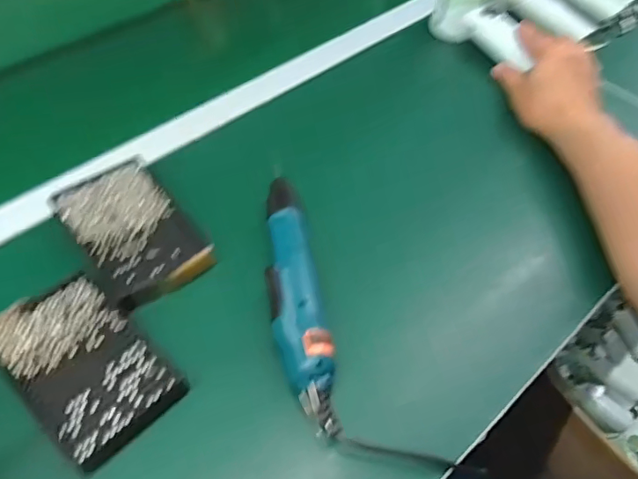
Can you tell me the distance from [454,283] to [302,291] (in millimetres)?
193

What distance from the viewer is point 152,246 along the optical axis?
44.0 cm

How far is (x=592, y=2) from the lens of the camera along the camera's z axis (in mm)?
722

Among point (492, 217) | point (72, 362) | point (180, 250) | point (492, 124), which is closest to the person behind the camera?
point (72, 362)

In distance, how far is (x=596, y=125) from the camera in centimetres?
45.5

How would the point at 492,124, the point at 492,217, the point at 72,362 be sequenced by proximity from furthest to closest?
1. the point at 492,124
2. the point at 492,217
3. the point at 72,362

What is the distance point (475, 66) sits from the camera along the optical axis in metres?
0.625

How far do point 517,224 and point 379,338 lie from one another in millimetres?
192

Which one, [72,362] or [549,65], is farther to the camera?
[549,65]

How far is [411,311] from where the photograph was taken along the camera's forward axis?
0.543 metres

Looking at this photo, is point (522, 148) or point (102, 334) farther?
point (522, 148)

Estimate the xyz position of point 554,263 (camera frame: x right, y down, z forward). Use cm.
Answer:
(21.1, 2.3, 45.0)

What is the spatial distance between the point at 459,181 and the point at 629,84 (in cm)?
56.1

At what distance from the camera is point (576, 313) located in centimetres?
43.4

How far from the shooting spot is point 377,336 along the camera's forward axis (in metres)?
0.559

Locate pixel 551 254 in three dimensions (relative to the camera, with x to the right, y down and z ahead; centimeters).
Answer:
(20.8, 1.6, 45.2)

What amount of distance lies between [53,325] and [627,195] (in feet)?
1.537

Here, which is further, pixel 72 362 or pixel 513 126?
pixel 513 126

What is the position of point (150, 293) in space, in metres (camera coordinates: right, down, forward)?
(-0.139, 0.046, 0.414)

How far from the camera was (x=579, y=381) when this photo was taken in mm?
787

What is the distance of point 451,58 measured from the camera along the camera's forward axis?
63.6 centimetres

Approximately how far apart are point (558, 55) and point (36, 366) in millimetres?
551

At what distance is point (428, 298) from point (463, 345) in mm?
60
